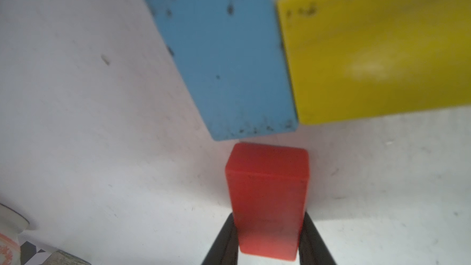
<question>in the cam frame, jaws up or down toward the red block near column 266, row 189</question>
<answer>up</answer>
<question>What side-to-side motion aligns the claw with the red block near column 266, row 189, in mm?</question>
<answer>right by 3</answer>
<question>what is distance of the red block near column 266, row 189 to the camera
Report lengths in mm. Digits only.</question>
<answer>64</answer>
